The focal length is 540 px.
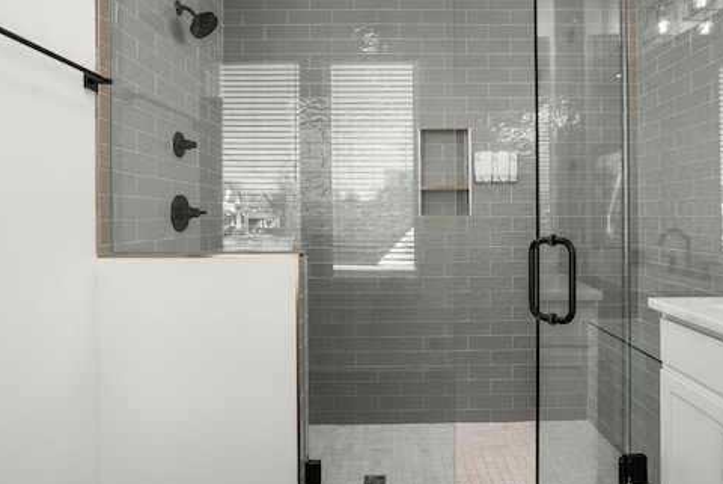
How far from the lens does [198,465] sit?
1.98 metres

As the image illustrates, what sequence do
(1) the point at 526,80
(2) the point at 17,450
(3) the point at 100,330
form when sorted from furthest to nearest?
(1) the point at 526,80
(3) the point at 100,330
(2) the point at 17,450

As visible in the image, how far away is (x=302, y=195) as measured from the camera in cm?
207

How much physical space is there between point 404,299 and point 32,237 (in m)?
1.25

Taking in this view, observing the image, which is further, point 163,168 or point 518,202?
point 518,202

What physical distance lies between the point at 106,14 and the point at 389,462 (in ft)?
6.42

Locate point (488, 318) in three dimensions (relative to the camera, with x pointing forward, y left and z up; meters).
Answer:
(3.23, -0.76, -0.46)

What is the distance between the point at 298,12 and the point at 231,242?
0.90m

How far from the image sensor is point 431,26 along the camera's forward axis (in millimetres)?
2034

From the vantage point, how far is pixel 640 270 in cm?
203

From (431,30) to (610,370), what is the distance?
4.60 feet

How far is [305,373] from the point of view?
205 cm

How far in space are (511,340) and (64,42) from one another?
8.73ft

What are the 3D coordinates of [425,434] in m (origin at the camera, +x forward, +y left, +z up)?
(2.12, -0.25, -0.75)

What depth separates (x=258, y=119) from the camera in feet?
6.73

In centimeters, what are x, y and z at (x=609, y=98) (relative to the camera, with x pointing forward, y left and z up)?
(181, -85, 49)

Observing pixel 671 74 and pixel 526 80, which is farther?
pixel 526 80

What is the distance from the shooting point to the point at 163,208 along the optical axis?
2037mm

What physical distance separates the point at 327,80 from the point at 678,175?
1394 millimetres

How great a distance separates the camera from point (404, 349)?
211cm

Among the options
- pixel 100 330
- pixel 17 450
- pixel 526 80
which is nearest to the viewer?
pixel 17 450

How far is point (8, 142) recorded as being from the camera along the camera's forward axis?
4.79ft

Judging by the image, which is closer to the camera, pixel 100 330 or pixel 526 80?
pixel 100 330
